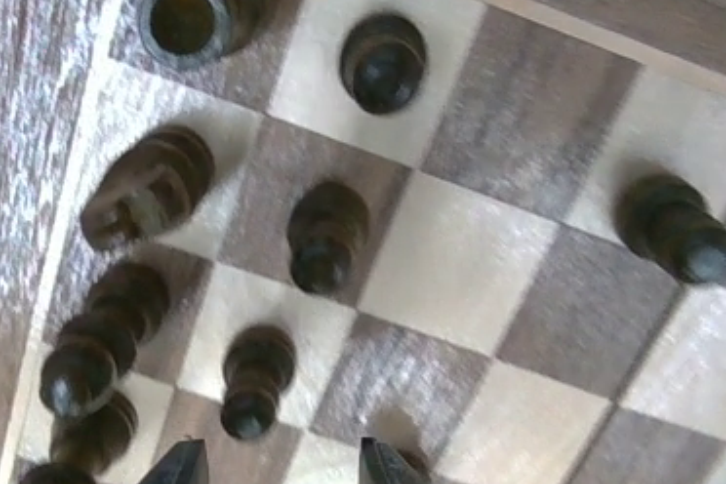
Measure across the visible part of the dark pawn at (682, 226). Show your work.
Actual size: about 1.3 cm
Edges: (651, 258), (705, 204)
Apparent size = sqrt((705 - 651)^2 + (258 - 204)^2) = 76 px
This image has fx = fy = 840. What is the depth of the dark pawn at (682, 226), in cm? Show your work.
Distance from the camera = focal length * actual size / apparent size = 840 * 1.3 / 76 = 14.4 cm
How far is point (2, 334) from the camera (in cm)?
17.9
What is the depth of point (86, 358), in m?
0.139
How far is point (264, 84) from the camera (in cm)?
15.2
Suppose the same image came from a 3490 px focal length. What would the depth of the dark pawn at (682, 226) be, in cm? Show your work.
Distance from the camera = focal length * actual size / apparent size = 3490 * 1.3 / 76 = 59.7 cm
